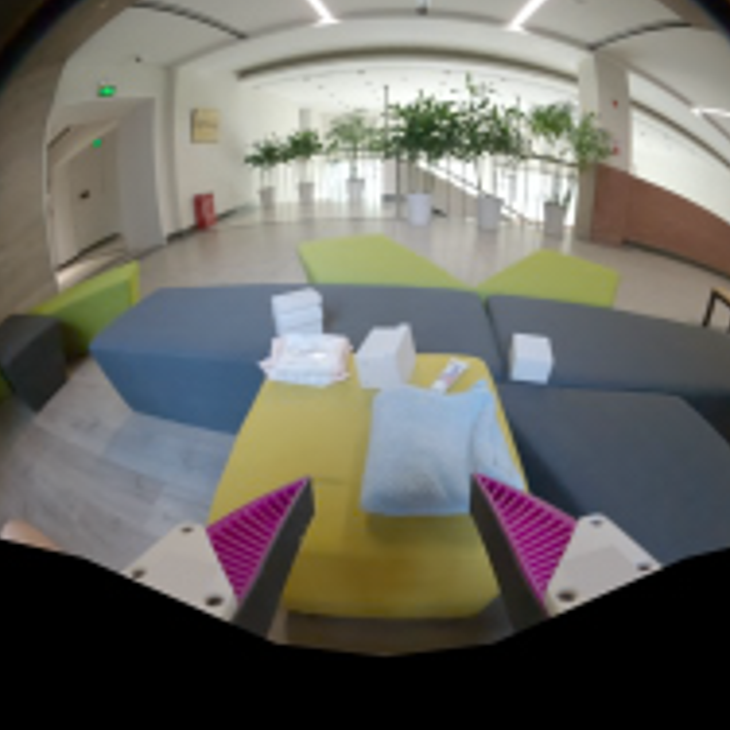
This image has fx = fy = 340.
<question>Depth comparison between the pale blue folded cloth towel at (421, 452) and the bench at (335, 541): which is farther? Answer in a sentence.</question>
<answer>Between the pale blue folded cloth towel at (421, 452) and the bench at (335, 541), the greater distance from the camera belongs to the pale blue folded cloth towel.</answer>
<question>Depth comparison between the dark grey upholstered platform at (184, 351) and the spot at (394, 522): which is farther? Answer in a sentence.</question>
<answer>Between the dark grey upholstered platform at (184, 351) and the spot at (394, 522), the greater distance from the camera belongs to the dark grey upholstered platform at (184, 351).</answer>
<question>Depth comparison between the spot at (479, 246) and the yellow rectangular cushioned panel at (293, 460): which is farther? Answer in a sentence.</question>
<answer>Between the spot at (479, 246) and the yellow rectangular cushioned panel at (293, 460), the greater distance from the camera belongs to the spot at (479, 246).</answer>
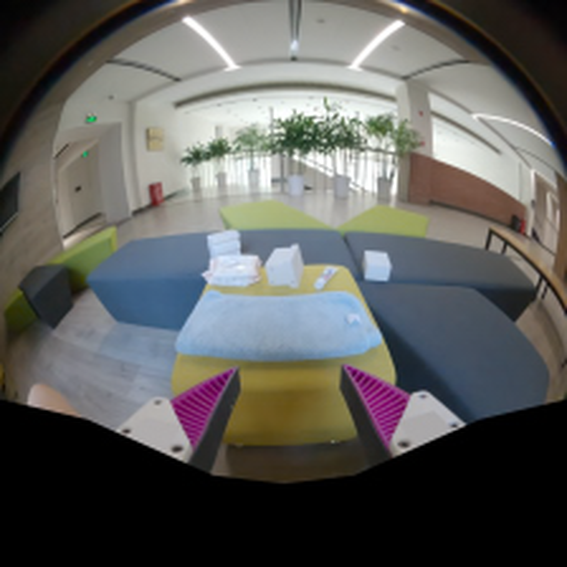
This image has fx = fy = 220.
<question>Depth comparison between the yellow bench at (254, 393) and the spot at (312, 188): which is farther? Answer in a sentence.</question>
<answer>Between the yellow bench at (254, 393) and the spot at (312, 188), the greater distance from the camera belongs to the spot at (312, 188).</answer>
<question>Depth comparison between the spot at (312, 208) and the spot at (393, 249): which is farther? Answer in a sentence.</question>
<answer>Between the spot at (312, 208) and the spot at (393, 249), the greater distance from the camera belongs to the spot at (312, 208).</answer>
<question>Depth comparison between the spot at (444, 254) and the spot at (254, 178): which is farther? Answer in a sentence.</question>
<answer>Between the spot at (444, 254) and the spot at (254, 178), the greater distance from the camera belongs to the spot at (254, 178).</answer>
